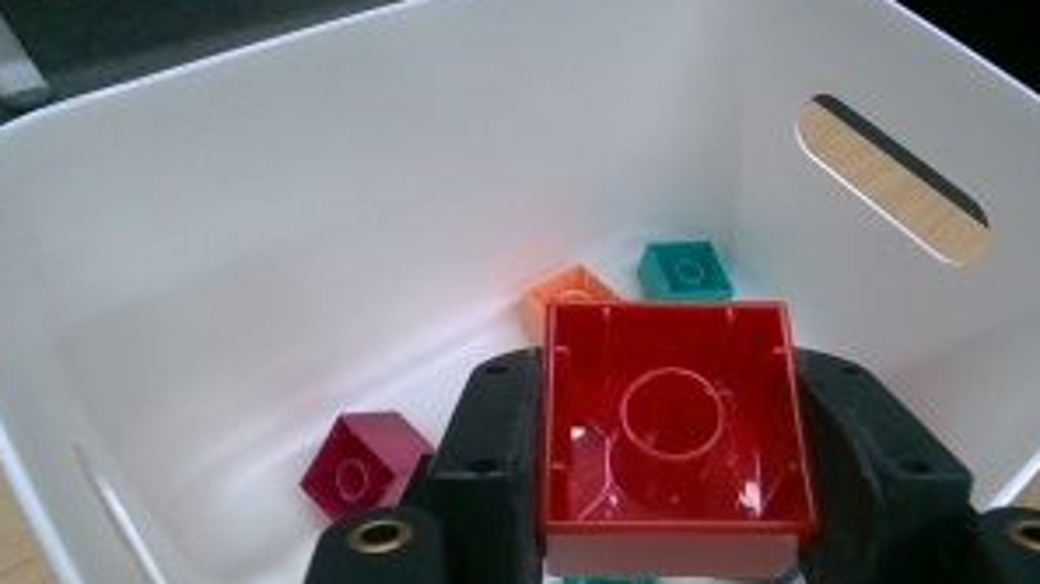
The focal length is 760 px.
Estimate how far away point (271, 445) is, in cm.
26.7
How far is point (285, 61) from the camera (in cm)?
18.3
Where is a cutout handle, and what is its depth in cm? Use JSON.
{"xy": [894, 176], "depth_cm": 42.7}
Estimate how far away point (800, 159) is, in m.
0.291
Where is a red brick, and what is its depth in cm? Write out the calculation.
Location: (674, 431)
Endpoints: (677, 302), (677, 575)
Apparent size = 575 - 302 = 273 px
Real size: about 3.7 cm
Distance = focal length * real size / apparent size = 760 * 3.7 / 273 = 10.3 cm
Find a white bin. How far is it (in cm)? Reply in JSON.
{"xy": [197, 176], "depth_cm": 18.7}
